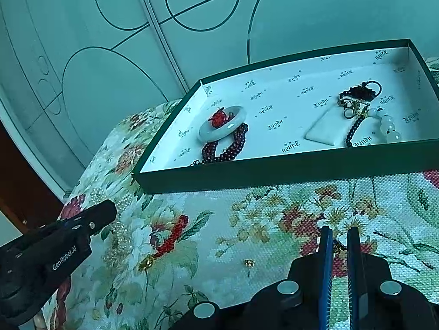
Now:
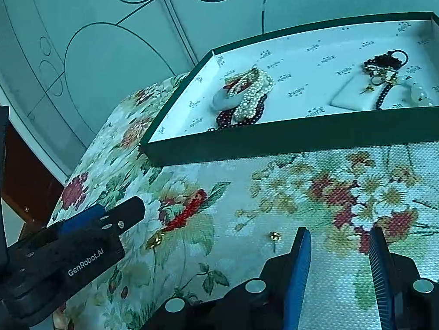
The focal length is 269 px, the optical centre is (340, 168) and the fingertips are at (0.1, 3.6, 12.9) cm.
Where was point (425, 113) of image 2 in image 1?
[390, 149]
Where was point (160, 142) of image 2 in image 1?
[151, 172]
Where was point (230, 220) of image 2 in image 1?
[212, 247]
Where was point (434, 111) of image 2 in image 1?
[398, 146]
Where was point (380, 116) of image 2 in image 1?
[347, 152]
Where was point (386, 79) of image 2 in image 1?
[358, 111]
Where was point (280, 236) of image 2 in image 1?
[254, 264]
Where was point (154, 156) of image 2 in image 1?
[146, 185]
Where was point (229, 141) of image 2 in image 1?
[212, 174]
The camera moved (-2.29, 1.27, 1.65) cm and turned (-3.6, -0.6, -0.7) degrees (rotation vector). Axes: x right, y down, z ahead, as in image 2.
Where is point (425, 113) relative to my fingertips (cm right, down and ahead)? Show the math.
Match in image 1: (390, 149)
Lens distortion: too large to triangulate
Depth by eye ≈ 17.8 cm
Right of the camera ≈ 5.9 cm
Down from the camera ≈ -3.8 cm
From the fingertips = (right, down, depth) - fingertips = (5.9, -3.8, 17.8) - (0.1, 3.6, 12.9) = (5.8, -7.4, 4.9) cm
Is that point where the fingertips would close? no
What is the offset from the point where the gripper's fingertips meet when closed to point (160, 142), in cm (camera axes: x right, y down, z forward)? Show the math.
Match in image 1: (151, 172)
Lens distortion: too large to triangulate
Depth by eye ≈ 21.2 cm
Right of the camera ≈ -17.0 cm
Down from the camera ≈ -2.5 cm
From the fingertips = (right, down, depth) - fingertips = (-17.0, -2.5, 21.2) - (0.1, 3.6, 12.9) = (-17.1, -6.1, 8.3) cm
Is that point where the fingertips would close? no
